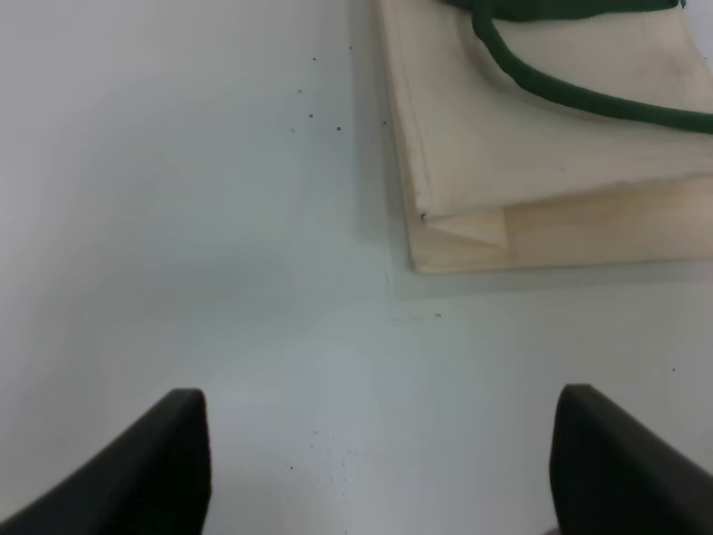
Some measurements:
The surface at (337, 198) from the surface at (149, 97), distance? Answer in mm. Around 180 millimeters
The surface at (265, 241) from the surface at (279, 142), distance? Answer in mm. Around 87 millimeters
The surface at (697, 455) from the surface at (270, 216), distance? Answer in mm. Around 288 millimeters
